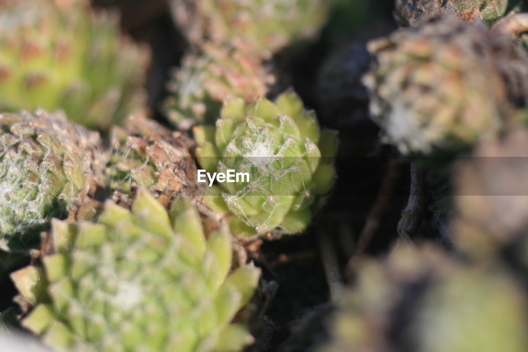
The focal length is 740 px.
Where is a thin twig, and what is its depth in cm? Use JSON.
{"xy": [377, 209], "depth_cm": 12.2}
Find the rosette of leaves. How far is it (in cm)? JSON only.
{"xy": [267, 164], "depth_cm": 10.7}
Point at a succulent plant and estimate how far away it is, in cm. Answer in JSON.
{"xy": [136, 284], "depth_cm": 9.5}
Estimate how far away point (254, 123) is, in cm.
11.0
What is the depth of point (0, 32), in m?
0.133
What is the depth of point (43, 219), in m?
0.110
